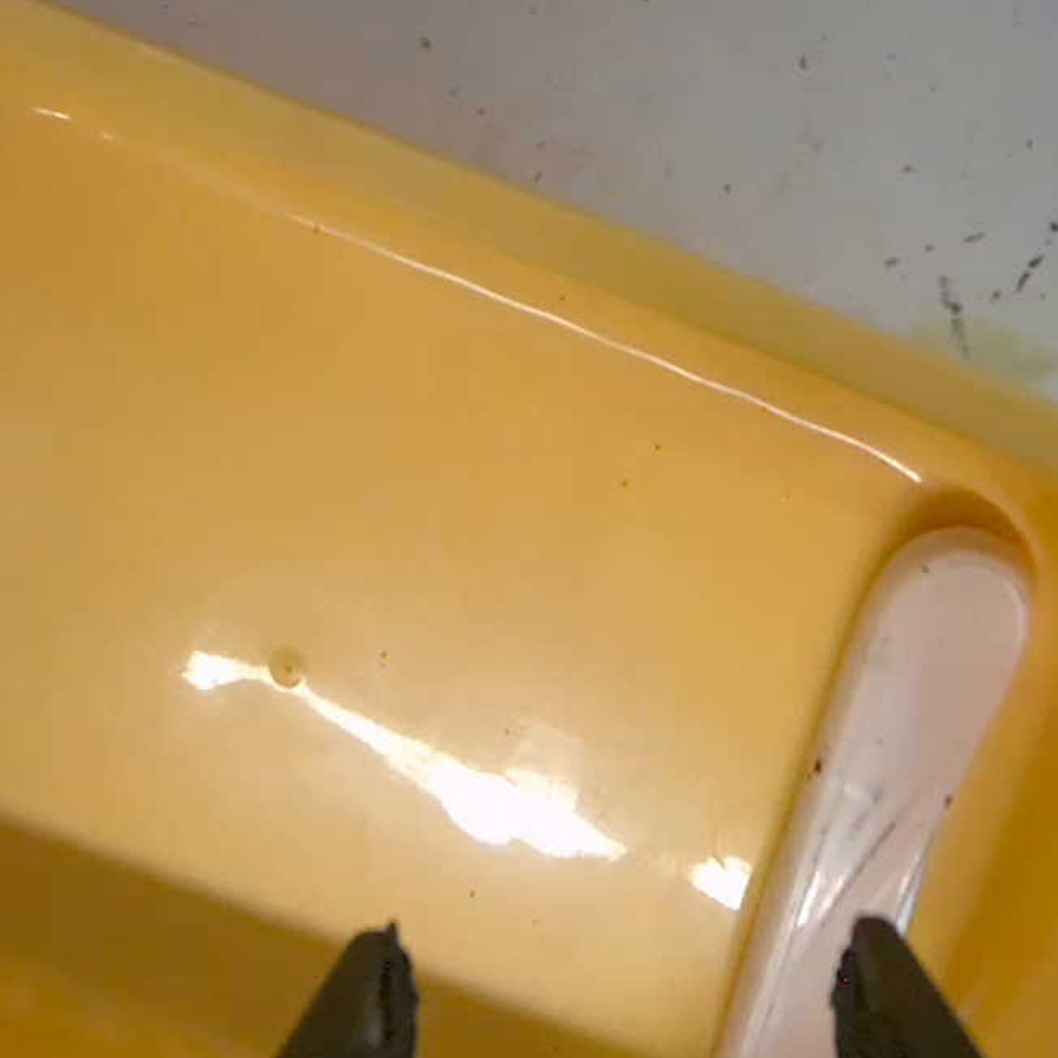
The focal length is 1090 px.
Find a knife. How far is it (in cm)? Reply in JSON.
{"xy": [885, 820], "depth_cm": 16.5}
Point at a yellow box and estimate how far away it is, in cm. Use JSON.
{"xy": [78, 432], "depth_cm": 16.9}
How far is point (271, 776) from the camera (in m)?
0.18
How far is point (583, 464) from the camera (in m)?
0.17
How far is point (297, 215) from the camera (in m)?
0.16
